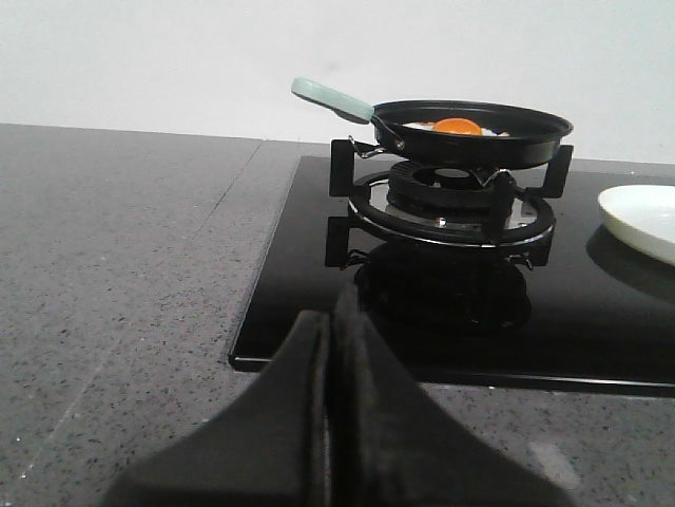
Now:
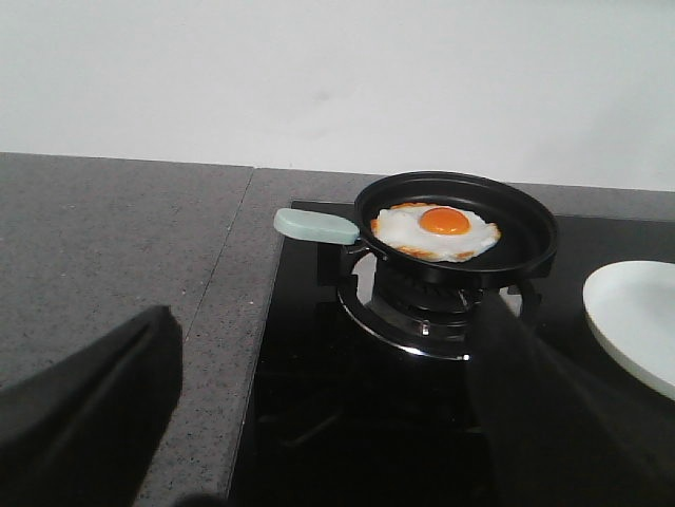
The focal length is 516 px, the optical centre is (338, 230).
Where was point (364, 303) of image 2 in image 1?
[378, 208]
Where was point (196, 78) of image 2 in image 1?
[210, 48]
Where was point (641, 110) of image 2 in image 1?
[639, 78]
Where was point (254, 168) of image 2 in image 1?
[263, 140]
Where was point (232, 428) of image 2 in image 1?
[247, 285]
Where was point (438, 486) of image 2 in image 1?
[464, 321]
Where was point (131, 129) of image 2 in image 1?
[144, 101]
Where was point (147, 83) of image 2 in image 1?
[162, 54]
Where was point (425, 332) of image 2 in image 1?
[442, 224]
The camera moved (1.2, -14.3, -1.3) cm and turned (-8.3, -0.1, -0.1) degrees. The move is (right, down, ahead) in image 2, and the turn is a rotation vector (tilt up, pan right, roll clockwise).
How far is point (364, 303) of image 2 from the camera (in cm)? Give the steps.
Same point in image 1: (378, 208)
Lens distortion: small
With the camera's turn undone = (378, 208) rotated by (8.3, 0.1, 0.1) degrees = (380, 132)
Shift in y = 132 − 303 = -171 px
Pixels from centre = 132 − 230 = -98 px
Depth = (focal length × move down − pixels from centre × move ahead) / shift = (516 × (-14.3) − (-98) × (-1.3)) / (-171) = (-7378.8 − 127.4) / (-171) = -7506.2 / (-171) = 43.9 cm
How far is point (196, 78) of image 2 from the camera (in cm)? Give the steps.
Same point in image 1: (210, 48)
Lens distortion: small
With the camera's turn undone = (210, 48) rotated by (8.3, 0.1, 0.1) degrees = (203, -41)
Shift in y = -41 − 78 = -119 px
Pixels from centre = -41 − 230 = -271 px
Depth = (focal length × move down − pixels from centre × move ahead) / shift = (516 × (-14.3) − (-271) × (-1.3)) / (-119) = (-7378.8 − 352.3) / (-119) = -7731.1 / (-119) = 65.0 cm
